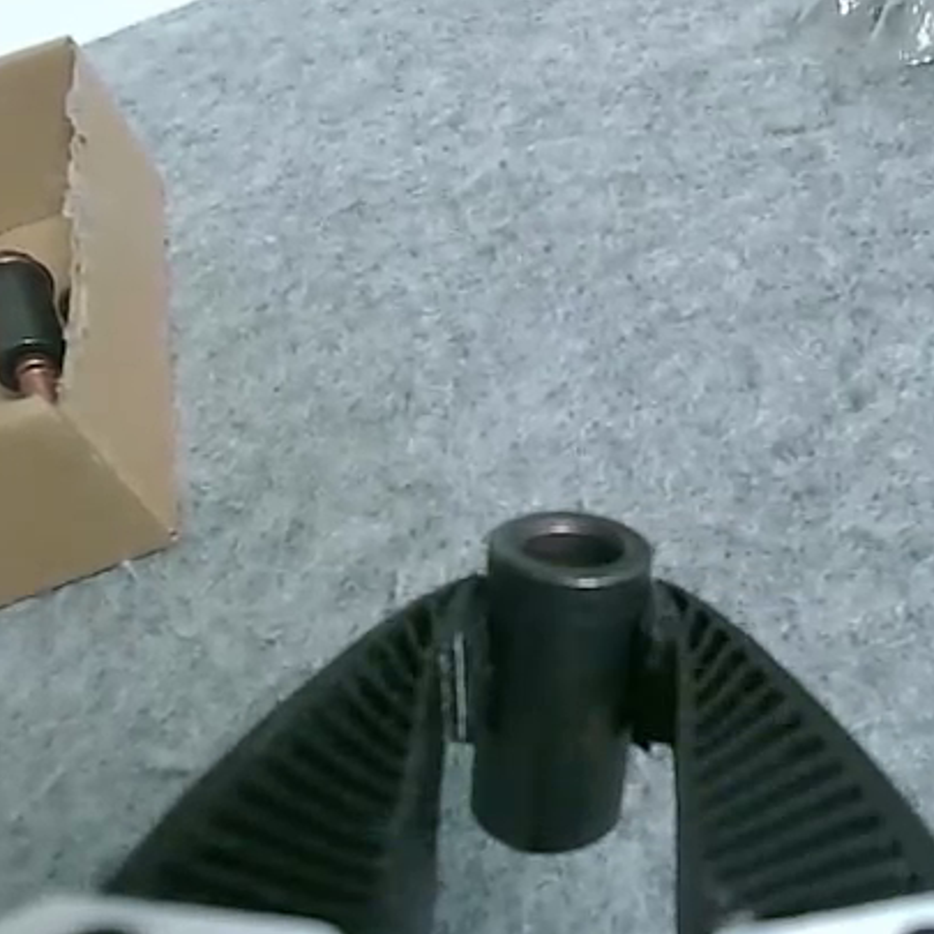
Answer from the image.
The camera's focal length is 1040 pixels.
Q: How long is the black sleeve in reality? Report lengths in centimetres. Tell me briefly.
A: Tip to tip, the black sleeve measures about 4.1 cm.
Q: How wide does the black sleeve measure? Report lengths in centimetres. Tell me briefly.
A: The real width of the black sleeve is roughly 2.1 cm.
